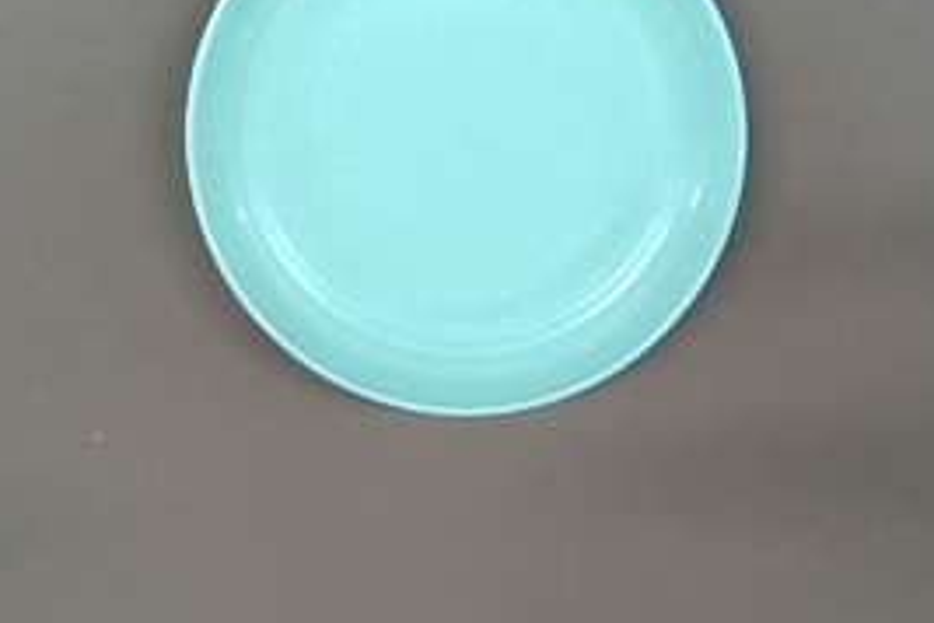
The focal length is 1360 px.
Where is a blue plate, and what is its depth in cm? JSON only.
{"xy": [467, 99], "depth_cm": 49.4}
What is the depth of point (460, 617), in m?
0.557
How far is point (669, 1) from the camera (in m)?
0.474
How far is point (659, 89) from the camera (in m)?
0.492
